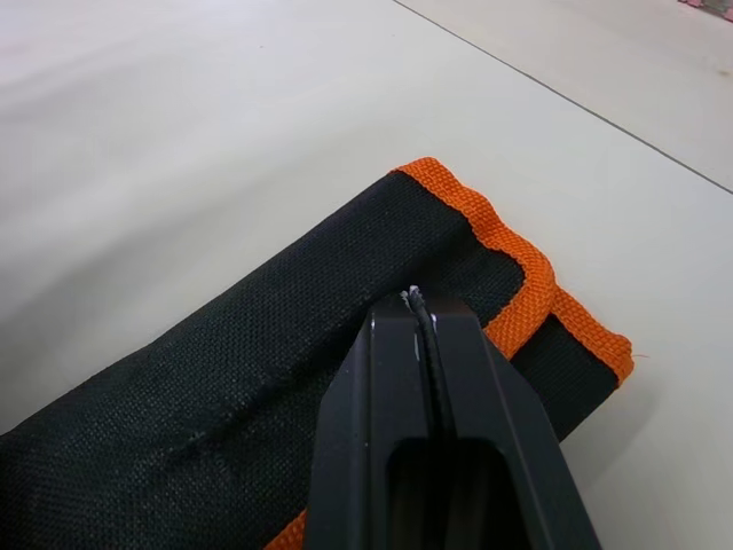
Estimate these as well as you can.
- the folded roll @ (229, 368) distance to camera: 93 mm.
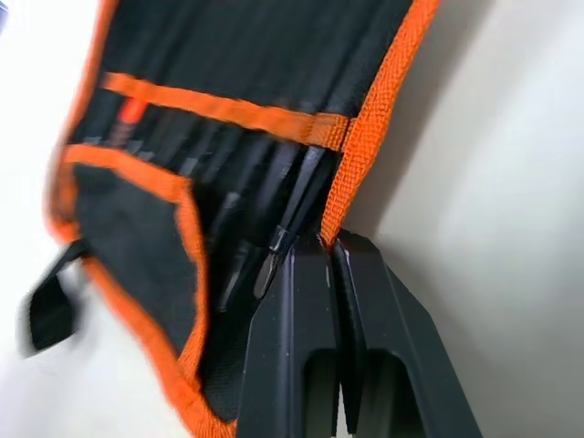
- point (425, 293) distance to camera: 84 mm.
